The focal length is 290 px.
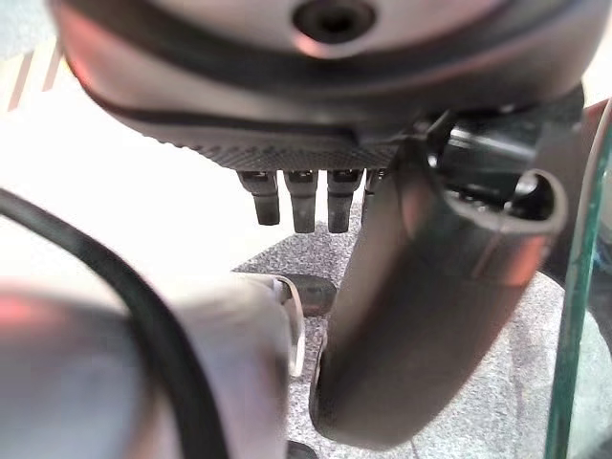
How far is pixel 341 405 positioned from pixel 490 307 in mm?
57

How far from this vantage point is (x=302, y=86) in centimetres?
5.2

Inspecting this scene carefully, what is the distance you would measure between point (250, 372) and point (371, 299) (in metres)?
0.05

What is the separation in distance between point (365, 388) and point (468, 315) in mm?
39

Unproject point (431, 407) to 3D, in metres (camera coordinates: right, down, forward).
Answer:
(0.033, 0.050, 0.087)

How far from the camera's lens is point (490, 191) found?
0.06m

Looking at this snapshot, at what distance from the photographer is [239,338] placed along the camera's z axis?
0.10m

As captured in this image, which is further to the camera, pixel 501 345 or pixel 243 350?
pixel 501 345

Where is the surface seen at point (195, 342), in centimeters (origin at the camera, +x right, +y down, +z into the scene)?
(-2.9, 2.4, 6.7)

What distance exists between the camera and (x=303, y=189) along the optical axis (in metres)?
0.15

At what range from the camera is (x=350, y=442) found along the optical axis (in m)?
0.10

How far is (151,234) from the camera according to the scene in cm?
49.9

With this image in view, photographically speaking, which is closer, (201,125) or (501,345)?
(201,125)

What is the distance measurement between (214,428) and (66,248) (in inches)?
2.45

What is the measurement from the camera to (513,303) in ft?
0.22

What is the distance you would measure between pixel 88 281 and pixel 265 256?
456 mm

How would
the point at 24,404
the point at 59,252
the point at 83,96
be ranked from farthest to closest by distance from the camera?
the point at 83,96
the point at 59,252
the point at 24,404

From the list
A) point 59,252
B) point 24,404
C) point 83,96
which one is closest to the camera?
point 24,404

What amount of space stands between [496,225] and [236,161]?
0.222 feet

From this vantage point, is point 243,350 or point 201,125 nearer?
point 201,125

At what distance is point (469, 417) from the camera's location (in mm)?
555

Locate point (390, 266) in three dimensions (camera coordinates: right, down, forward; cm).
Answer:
(1.7, 0.6, 6.9)

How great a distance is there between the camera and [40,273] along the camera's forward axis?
0.08 m
